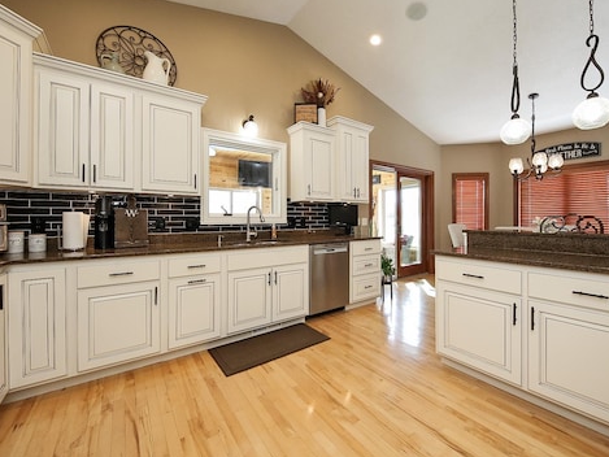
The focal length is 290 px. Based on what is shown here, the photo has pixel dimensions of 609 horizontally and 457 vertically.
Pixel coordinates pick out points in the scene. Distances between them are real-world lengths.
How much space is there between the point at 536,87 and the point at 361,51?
8.32 ft

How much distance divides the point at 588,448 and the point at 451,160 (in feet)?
18.2

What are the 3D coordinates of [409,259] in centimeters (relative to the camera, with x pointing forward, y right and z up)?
(555, 211, -59)

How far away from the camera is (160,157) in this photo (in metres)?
2.56

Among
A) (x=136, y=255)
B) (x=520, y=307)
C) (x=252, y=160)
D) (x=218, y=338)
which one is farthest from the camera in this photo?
(x=252, y=160)

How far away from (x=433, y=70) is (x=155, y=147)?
3688 millimetres

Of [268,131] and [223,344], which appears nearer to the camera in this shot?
[223,344]

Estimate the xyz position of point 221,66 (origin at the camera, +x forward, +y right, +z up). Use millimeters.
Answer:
(3225, -907, 1817)

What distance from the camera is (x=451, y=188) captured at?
599 cm

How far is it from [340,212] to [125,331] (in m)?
2.74

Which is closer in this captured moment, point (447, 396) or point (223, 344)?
point (447, 396)

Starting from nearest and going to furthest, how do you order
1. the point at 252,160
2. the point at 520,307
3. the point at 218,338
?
the point at 520,307
the point at 218,338
the point at 252,160

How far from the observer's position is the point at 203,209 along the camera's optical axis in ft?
10.0

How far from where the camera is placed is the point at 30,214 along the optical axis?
2330 millimetres

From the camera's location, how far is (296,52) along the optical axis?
12.5 feet

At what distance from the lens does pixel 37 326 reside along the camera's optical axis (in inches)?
75.3

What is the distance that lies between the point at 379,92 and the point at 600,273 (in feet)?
13.4

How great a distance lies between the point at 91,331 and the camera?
2.07m

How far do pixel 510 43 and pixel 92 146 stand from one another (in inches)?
175

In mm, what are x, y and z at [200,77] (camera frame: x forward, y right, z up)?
(3108, -1091, 1629)

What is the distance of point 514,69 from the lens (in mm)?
1828

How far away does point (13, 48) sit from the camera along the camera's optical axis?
1892mm

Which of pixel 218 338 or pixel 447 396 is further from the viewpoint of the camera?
pixel 218 338
